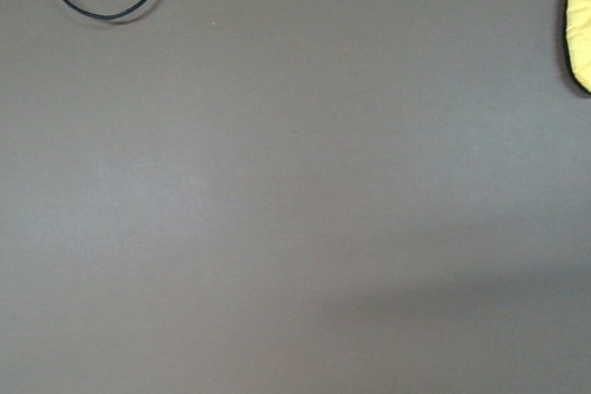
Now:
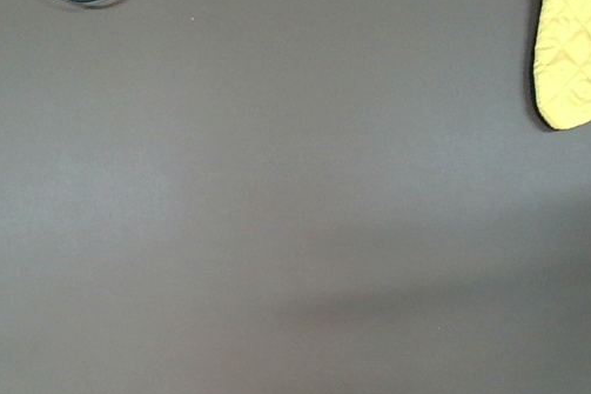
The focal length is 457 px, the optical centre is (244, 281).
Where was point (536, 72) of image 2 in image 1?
[569, 36]
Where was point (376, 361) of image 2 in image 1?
[416, 345]
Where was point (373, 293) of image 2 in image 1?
[408, 277]
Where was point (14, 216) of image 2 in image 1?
[61, 224]
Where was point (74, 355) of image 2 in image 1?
[121, 351]
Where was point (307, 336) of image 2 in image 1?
[344, 323]
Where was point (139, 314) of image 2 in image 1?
[179, 309]
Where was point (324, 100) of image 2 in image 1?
[347, 88]
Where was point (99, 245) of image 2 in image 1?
[138, 245]
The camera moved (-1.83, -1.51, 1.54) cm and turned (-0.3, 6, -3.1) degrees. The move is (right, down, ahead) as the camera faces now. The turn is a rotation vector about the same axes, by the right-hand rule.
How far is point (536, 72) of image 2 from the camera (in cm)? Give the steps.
In image 1: (569, 36)
Lens distortion: small
Without the rotation = (569, 36) rotated by (0.3, -6, 3.1) degrees = (514, 65)
Shift in x = 514 − 536 = -22 px
Pixels from centre = 514 − 244 = 270 px
Depth = (focal length × move right − pixels from centre × move ahead) / shift = (457 × (-1.83) − 270 × 1.54) / (-22) = (-836.31 − 415.8) / (-22) = -1252.11 / (-22) = 56.9 cm
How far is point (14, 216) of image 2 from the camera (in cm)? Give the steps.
In image 1: (61, 224)
Lens distortion: small
Without the rotation = (61, 224) rotated by (0.3, -6, 3.1) degrees = (6, 207)
Shift in y = 207 − 216 = -9 px, too small to triangulate
Depth ≈ 58.5 cm
